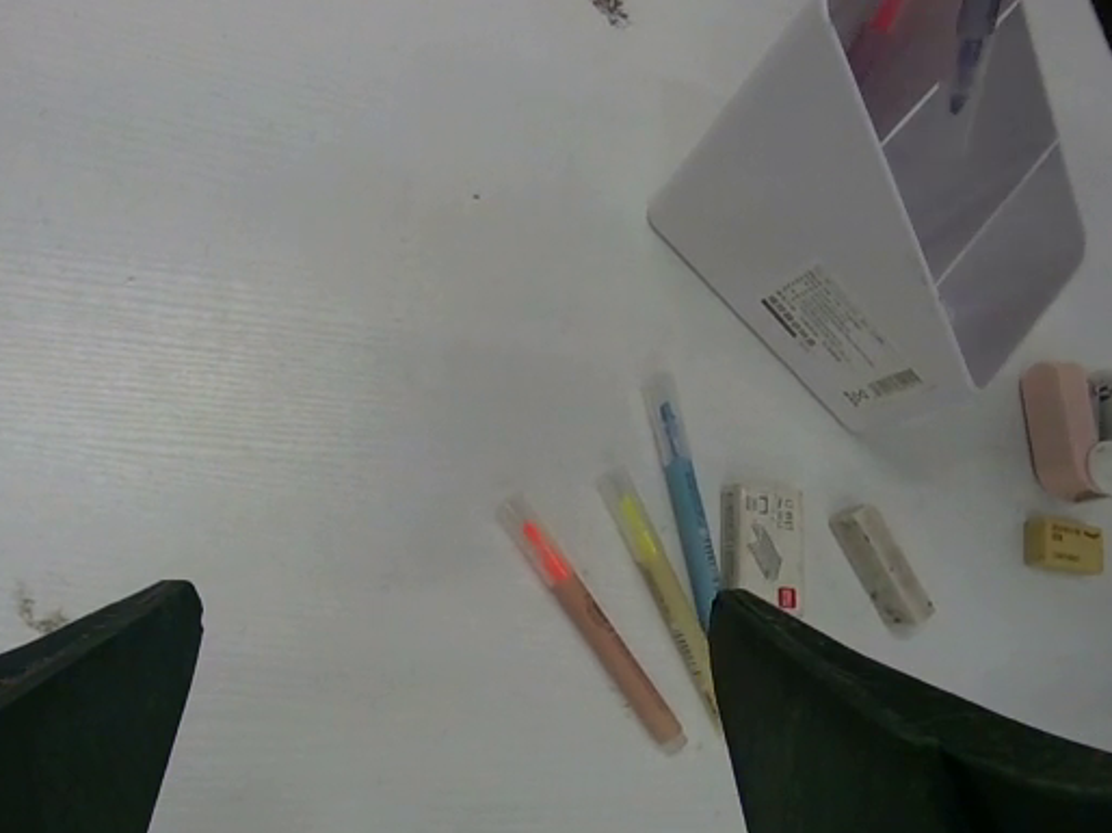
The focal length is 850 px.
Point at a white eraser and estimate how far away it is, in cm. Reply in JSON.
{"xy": [866, 541], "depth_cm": 35.2}
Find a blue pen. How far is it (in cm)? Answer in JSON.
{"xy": [697, 548], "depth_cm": 34.1}
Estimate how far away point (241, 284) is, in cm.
32.5
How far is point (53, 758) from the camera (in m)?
0.101
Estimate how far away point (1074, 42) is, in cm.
45.6
